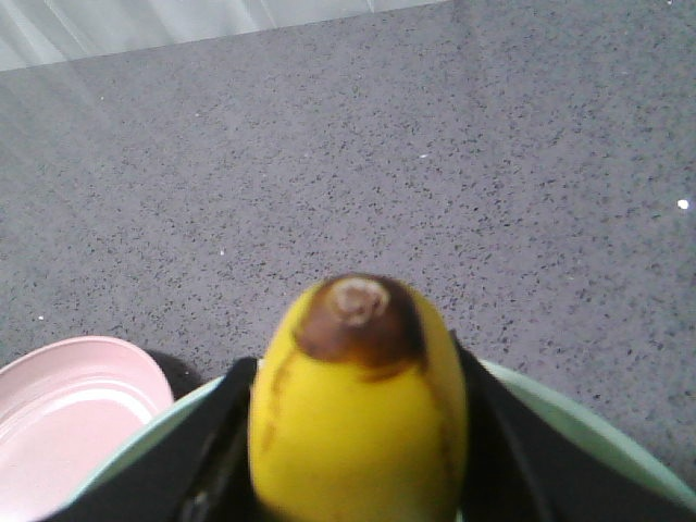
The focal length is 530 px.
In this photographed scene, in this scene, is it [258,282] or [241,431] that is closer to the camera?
[241,431]

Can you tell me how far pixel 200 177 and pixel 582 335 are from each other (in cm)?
31.4

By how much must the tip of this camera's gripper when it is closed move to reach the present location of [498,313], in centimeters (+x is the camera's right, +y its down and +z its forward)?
(7.2, 0.0, 14.5)

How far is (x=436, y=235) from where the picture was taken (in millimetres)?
308

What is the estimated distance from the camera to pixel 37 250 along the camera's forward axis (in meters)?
0.456

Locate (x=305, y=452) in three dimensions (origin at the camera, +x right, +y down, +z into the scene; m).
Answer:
(-0.005, 0.027, 0.072)

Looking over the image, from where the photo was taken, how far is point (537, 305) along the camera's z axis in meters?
0.257

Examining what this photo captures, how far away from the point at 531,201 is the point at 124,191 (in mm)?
341

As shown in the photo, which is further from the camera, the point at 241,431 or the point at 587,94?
the point at 587,94

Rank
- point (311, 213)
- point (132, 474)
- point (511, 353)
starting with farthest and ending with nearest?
1. point (311, 213)
2. point (511, 353)
3. point (132, 474)

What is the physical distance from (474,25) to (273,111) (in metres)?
0.181

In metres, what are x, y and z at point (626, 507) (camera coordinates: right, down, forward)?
(0.033, 0.030, 0.063)

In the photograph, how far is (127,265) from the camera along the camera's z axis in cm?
39.5

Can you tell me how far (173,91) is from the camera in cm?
56.7

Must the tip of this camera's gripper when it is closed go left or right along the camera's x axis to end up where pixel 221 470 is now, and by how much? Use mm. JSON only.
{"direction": "left", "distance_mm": 20}

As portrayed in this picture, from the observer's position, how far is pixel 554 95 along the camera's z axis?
35.1cm

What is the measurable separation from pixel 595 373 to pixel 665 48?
0.768 ft

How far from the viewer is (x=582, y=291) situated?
254 millimetres

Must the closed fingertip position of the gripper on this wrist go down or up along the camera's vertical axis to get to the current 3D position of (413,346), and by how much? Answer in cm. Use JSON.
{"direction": "up", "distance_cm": 1.8}

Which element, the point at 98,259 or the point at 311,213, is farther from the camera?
the point at 98,259

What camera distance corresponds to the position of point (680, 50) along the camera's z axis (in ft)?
1.103

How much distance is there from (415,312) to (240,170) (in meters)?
0.361

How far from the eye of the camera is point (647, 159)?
29.1cm

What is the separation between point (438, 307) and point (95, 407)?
20.0 cm

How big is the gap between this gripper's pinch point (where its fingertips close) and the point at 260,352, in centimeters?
18.8

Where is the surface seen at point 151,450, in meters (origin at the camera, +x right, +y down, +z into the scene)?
(-0.029, 0.030, 0.081)

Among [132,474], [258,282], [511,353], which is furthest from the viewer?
[258,282]
